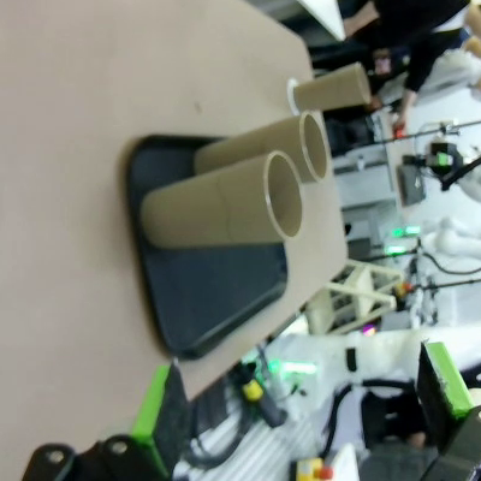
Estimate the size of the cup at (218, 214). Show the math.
True span ≈ 17.3 cm
Endpoints: (146, 236), (301, 189)
Span in pixels = √((301 − 146)² + (236 − 189)²) = 162 px
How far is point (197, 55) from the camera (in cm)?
61.3
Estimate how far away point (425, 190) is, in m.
2.21
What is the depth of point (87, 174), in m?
0.40
